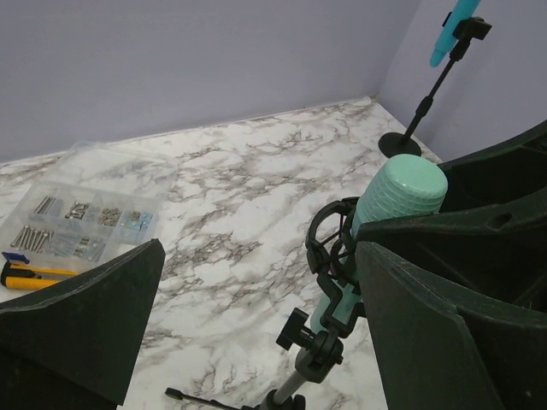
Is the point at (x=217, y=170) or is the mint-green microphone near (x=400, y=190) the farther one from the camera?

the point at (x=217, y=170)

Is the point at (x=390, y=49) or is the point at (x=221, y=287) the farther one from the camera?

the point at (x=390, y=49)

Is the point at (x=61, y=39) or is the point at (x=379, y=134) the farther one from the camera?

the point at (x=379, y=134)

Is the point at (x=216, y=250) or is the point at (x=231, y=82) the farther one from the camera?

the point at (x=231, y=82)

